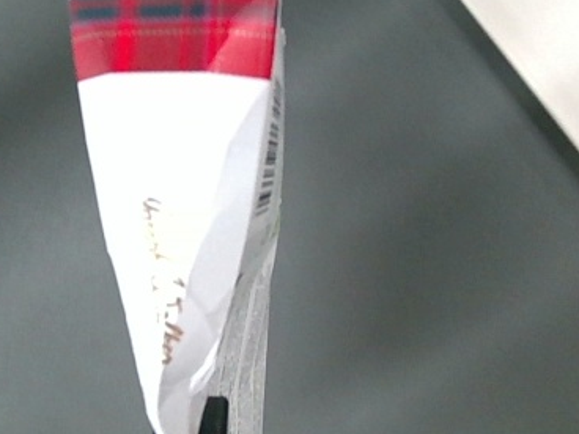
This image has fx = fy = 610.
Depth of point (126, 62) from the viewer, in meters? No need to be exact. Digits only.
0.12

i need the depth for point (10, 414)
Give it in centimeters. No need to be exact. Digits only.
45

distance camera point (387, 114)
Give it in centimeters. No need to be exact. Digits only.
44

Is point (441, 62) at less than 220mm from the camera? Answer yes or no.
No.

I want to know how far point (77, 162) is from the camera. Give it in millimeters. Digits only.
431

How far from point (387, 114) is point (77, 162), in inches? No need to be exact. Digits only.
9

